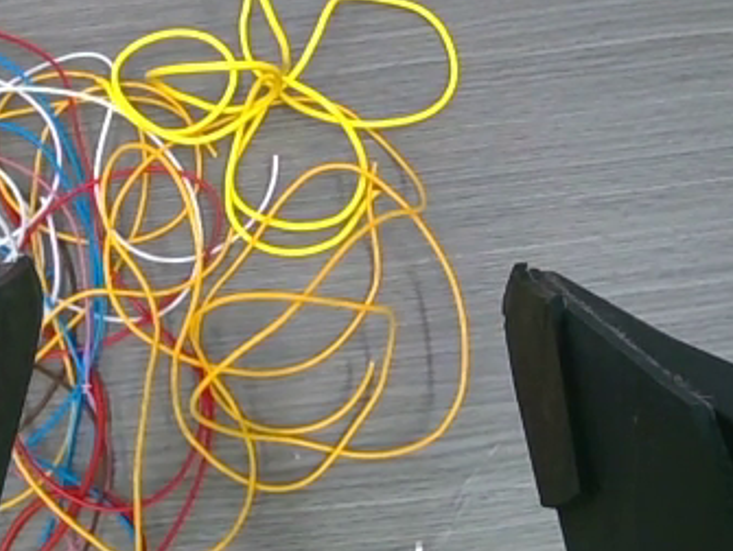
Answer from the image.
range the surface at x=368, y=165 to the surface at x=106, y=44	12 centimetres
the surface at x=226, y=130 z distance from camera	32 centimetres
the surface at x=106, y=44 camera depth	35 centimetres
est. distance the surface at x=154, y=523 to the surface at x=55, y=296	9 centimetres
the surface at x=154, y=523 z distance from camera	31 centimetres
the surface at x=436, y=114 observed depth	35 centimetres
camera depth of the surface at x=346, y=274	33 centimetres
